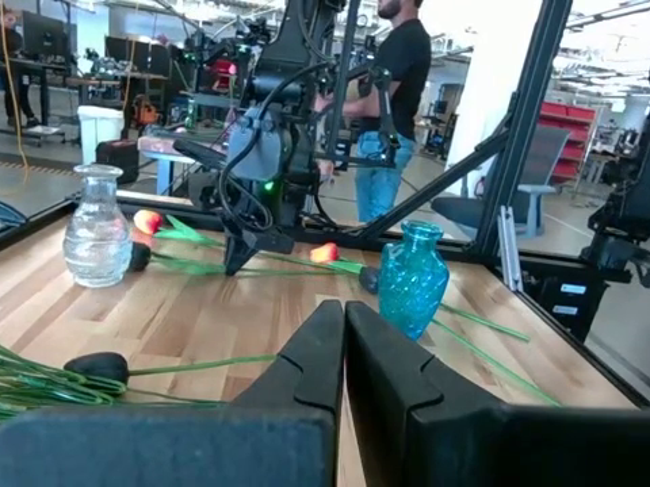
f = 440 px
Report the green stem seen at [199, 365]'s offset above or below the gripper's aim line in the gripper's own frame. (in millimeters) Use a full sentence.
The gripper's vertical error to the green stem seen at [199, 365], expressed in its own frame, is 180 mm down.
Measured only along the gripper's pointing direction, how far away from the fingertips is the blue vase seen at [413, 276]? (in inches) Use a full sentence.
For the fingertips to be even with the blue vase seen at [413, 276], the arm must advance 12 in.
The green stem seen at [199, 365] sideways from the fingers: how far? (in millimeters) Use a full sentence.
Relative to the jaws, the side-to-side position of the green stem seen at [199, 365] is 107 mm left.
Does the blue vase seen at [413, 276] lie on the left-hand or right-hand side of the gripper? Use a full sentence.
The side of the gripper that the blue vase seen at [413, 276] is on is the right.
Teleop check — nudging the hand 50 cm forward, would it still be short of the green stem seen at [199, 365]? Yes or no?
No
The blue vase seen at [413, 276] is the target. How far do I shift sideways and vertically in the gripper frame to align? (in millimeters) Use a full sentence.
To line the gripper up with the blue vase seen at [413, 276] in its own frame, it should move 98 mm right and 125 mm down.
